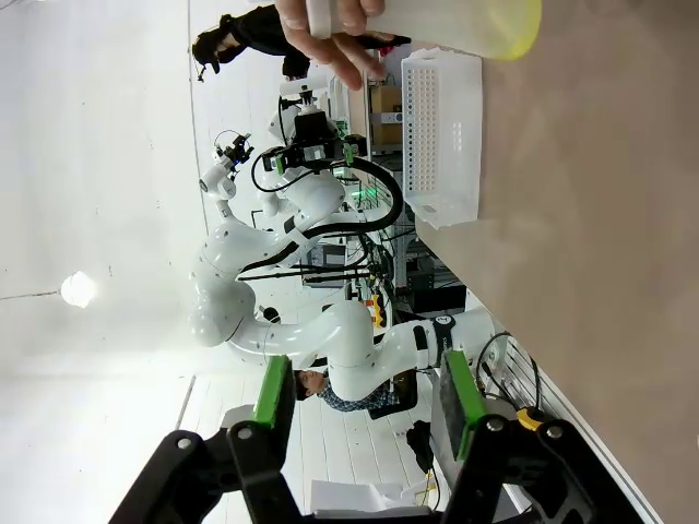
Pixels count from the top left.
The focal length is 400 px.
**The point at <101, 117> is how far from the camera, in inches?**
The camera is 158.0 inches from the point at <101, 117>.

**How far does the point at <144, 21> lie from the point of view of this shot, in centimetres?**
I'd say 368.1 centimetres.

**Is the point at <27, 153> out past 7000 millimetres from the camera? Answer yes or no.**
no

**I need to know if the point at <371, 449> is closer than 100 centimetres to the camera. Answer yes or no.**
no

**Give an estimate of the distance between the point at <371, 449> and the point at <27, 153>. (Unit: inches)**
Looks like 218.5 inches.

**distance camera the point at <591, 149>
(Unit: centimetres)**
Roughly 33.5 centimetres.

